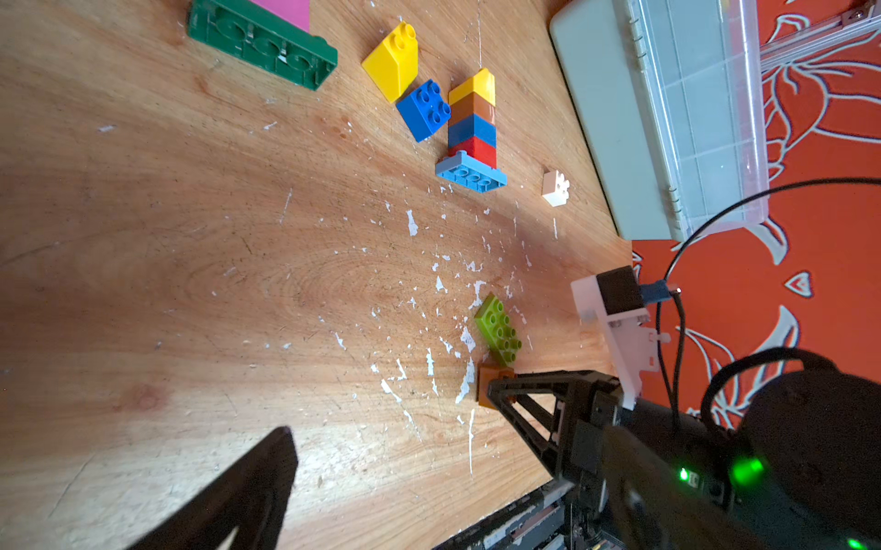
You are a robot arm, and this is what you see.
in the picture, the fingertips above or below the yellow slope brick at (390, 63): below
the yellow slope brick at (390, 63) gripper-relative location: 38mm left, 109mm up, 188mm forward
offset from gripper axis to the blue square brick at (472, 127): 24mm right, 68mm up
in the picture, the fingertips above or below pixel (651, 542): above
